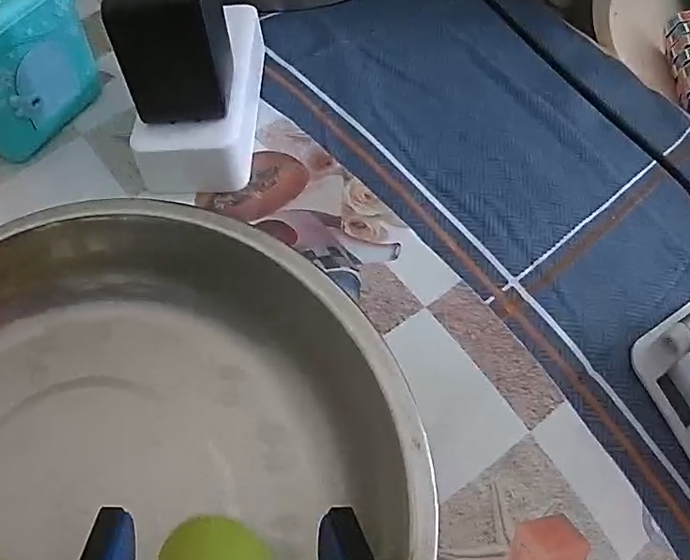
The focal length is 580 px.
Work out how far the spot at pixel (404, 451) is from the camera's viewpoint. (in inches) -> I'd estimate 6.3 inches.
Camera distance of the spot at pixel (439, 77), in inches? -> Looks like 11.8 inches.
How far away does the spot at pixel (368, 119) sit from the point where this was shot, in inches? -> 10.9 inches.
How far does the spot at pixel (167, 48) sit from the spot at pixel (223, 234), in inches? -> Around 3.0 inches, point to point.
The spot at pixel (223, 234) is how far from the camera, in inches? -> 7.9 inches from the camera.
What distance separates the spot at pixel (10, 355) from the spot at pixel (404, 451), in inches? -> Approximately 6.4 inches.
Of the spot at pixel (167, 48) and the spot at pixel (685, 267), which sits deeper in the scene? -> The spot at pixel (685, 267) is the more distant one.
How distant is the spot at pixel (368, 119) from the spot at pixel (439, 77), in inches? -> It comes to 2.2 inches.
